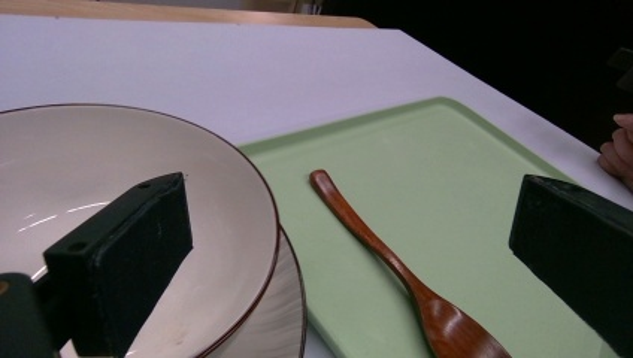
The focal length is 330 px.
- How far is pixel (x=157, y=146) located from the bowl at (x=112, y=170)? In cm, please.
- ~2.2 centimeters.
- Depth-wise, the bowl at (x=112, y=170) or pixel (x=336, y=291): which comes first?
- The bowl at (x=112, y=170).
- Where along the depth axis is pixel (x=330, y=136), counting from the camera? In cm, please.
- ~30.2 centimeters.
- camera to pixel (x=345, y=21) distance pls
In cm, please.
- ~68.1 centimeters.
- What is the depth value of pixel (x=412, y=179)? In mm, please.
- ~296 millimeters.
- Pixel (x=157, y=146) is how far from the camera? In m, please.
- ~0.144 meters.
